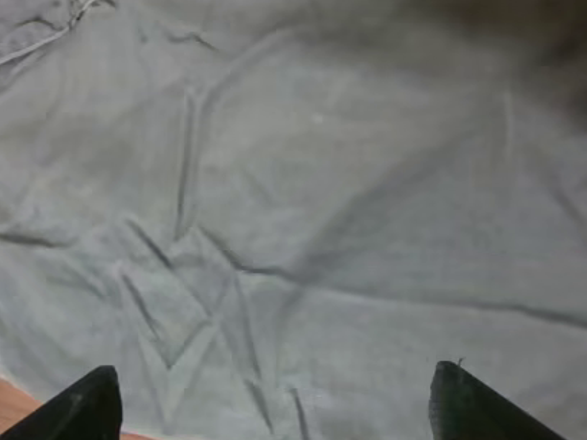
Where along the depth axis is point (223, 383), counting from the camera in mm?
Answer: ~256 millimetres
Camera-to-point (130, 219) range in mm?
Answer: ~260 millimetres
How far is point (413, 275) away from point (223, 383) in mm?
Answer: ~126 millimetres
